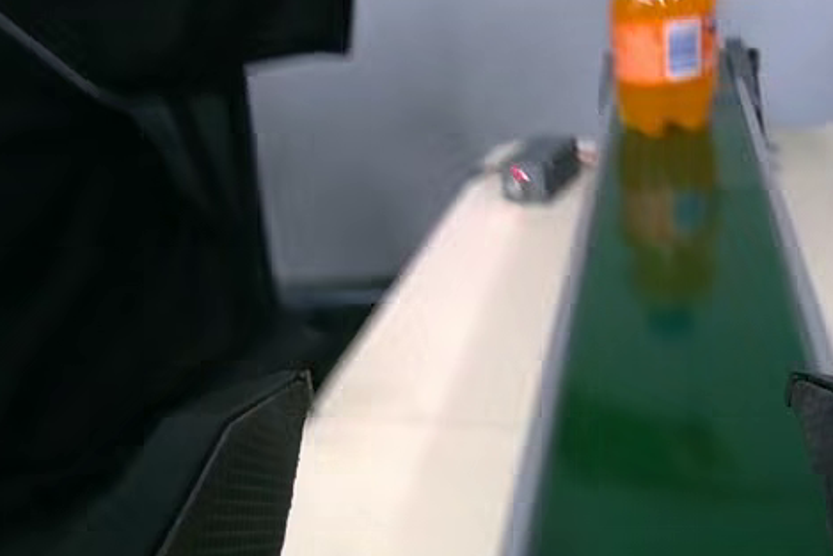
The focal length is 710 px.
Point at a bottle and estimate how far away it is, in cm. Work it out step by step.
Pixel: (665, 29)
Edge pixels: (611, 21), (714, 21)
Span in the image = 714 - 611 = 103 px
Physical span: about 6.0 cm
Distance from the camera = focal length * physical span / span in the image = 710 * 6.0 / 103 = 41.4 cm
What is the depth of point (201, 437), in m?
0.072
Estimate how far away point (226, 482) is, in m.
0.071
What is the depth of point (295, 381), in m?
0.098
